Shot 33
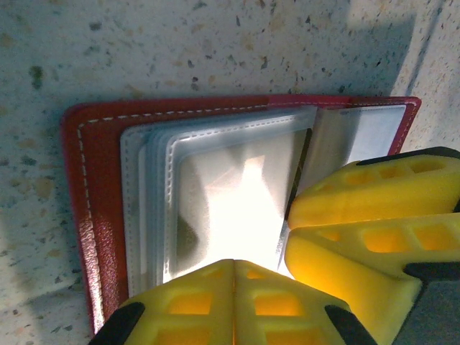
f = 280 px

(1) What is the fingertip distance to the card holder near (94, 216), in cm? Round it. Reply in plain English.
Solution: The card holder near (94, 216) lies roughly 5 centimeters from the fingertips.
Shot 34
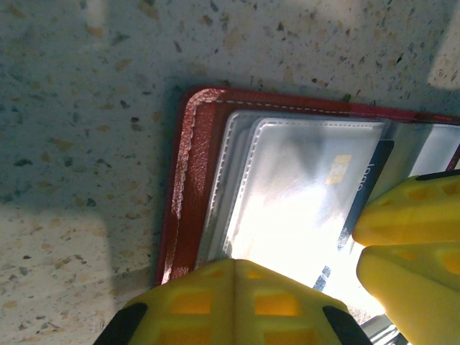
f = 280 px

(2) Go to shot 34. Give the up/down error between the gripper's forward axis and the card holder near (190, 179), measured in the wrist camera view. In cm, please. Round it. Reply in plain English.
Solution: From the hand camera's perspective, the card holder near (190, 179) is offset from the gripper centerline by 4 centimeters up.
